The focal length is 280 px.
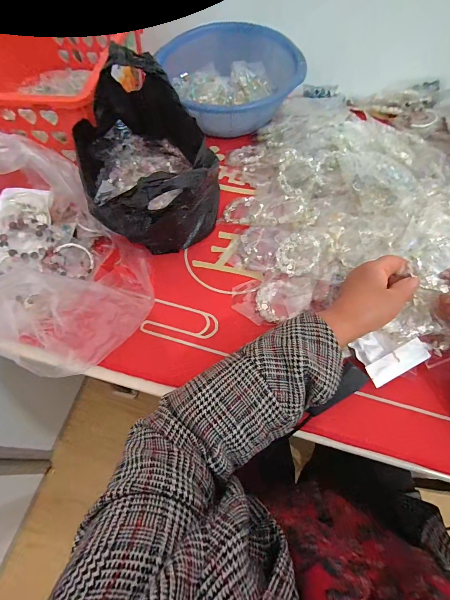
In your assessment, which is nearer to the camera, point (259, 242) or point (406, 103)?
point (259, 242)

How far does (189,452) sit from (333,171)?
438 mm

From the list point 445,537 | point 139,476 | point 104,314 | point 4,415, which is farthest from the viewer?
point 4,415

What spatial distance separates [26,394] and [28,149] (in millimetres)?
782

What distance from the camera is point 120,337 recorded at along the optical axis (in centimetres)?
32.4

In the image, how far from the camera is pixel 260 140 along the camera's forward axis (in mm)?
533

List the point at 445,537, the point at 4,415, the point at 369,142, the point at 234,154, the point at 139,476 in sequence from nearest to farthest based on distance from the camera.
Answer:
the point at 139,476 → the point at 445,537 → the point at 369,142 → the point at 234,154 → the point at 4,415

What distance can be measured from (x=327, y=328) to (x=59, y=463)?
1.062m

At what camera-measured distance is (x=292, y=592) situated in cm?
17.6

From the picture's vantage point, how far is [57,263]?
38.0cm

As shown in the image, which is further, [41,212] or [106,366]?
[41,212]

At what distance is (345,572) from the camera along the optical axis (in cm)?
19.0

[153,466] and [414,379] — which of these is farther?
[414,379]

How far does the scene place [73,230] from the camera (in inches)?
16.21

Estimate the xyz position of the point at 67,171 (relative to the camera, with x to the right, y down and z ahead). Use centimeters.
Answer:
(-21.0, -17.1, 37.9)

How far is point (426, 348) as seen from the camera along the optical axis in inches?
13.21

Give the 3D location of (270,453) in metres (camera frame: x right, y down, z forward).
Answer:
(0.089, 0.300, 0.554)

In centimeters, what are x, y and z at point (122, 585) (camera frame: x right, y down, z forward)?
(-5.6, 15.4, 15.4)

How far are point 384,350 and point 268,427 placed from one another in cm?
17.4

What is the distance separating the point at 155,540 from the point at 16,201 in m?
0.438

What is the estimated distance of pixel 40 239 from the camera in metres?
0.381

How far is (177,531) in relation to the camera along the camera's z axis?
19.2 centimetres

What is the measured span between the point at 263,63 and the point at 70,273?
52.6cm
